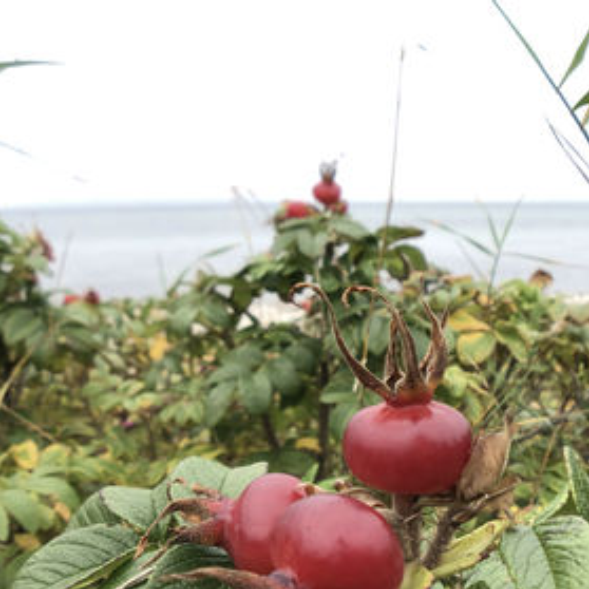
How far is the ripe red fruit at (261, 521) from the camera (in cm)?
15.1
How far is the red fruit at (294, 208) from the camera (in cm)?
170.9
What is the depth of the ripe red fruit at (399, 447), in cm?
14.4
